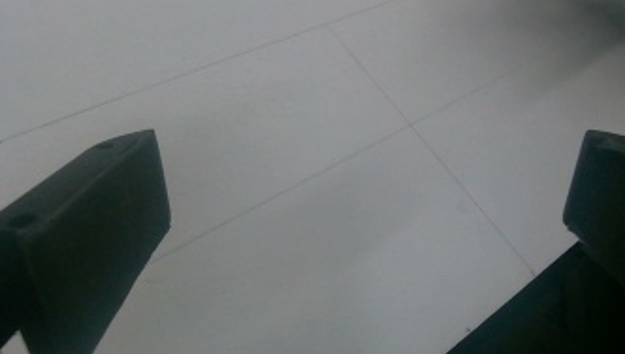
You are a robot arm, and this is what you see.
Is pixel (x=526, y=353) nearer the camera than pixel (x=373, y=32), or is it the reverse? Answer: pixel (x=526, y=353)
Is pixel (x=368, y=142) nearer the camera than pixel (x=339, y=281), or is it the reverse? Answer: pixel (x=339, y=281)
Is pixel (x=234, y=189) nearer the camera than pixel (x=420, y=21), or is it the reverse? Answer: pixel (x=234, y=189)
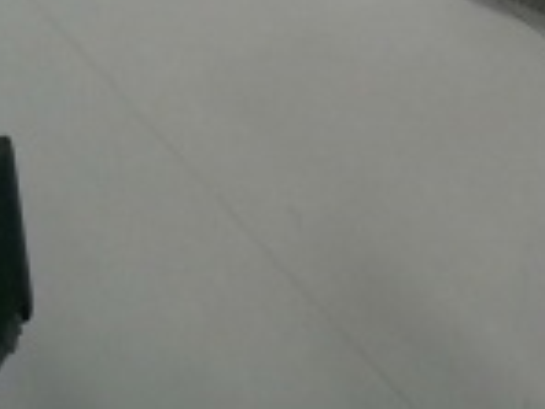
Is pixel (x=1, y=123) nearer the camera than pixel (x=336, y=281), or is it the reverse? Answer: pixel (x=336, y=281)
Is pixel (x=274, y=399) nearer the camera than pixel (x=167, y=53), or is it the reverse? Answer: pixel (x=274, y=399)
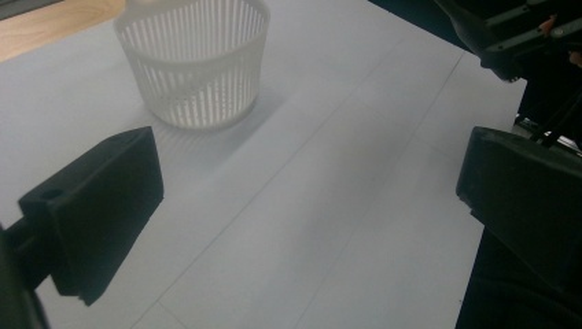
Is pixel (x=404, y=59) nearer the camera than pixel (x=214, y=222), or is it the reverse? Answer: pixel (x=214, y=222)
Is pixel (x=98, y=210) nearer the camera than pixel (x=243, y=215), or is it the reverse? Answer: pixel (x=98, y=210)
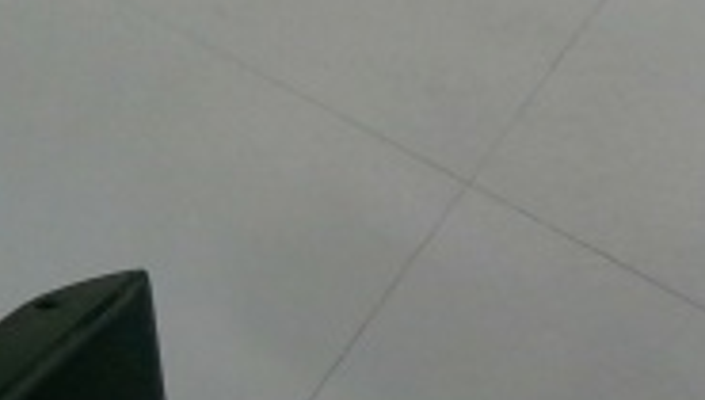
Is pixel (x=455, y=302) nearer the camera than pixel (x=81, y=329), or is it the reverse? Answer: pixel (x=81, y=329)
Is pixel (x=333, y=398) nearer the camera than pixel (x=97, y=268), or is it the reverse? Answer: pixel (x=333, y=398)
